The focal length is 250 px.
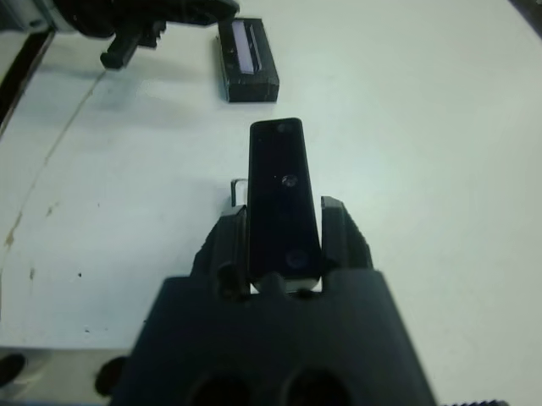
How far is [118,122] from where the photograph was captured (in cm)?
23.7

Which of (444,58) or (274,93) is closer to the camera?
(274,93)

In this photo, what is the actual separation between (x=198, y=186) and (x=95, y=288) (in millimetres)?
107

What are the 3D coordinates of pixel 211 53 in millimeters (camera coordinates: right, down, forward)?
(-80, -193, 295)

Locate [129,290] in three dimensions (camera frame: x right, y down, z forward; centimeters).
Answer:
(-10.8, 5.3, 18.1)

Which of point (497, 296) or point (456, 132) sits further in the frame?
point (456, 132)

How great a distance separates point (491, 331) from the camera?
20.7 centimetres

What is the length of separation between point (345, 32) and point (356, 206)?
0.281 metres

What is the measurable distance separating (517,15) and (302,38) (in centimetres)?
53.3

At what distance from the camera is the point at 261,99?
0.885 feet

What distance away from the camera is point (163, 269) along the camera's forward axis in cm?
19.0

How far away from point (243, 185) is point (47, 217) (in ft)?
0.508

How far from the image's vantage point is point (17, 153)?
210 mm

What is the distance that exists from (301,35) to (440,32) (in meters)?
0.247

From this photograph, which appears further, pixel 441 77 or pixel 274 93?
pixel 441 77

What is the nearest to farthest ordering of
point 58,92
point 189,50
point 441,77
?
point 58,92 → point 189,50 → point 441,77

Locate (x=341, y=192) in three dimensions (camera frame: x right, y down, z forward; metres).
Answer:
(0.060, -0.024, 0.242)

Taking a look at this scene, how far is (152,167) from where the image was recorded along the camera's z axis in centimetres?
22.3

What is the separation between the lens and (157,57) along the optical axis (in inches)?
11.00

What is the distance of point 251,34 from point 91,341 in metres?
0.328

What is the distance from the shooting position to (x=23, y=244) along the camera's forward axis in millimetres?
182

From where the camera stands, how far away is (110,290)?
0.179 m

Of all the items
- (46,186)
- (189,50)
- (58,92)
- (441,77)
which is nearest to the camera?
(46,186)
